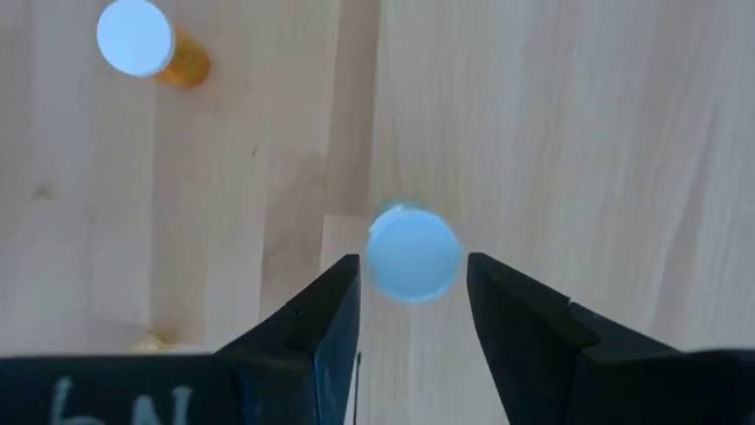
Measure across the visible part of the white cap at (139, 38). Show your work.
Real size ≈ 4.7 cm
Endpoints: (97, 38), (174, 38)
Size in the image = 174 - 97 = 77 px
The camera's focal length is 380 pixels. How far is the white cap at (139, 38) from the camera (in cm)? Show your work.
Depth = focal length · real size / size in the image = 380 · 4.7 / 77 = 23.2 cm
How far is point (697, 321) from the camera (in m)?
0.172
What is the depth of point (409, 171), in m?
0.165
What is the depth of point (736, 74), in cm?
16.0
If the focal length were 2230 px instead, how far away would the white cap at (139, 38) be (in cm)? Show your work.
Depth = focal length · real size / size in the image = 2230 · 4.7 / 77 = 136.1 cm
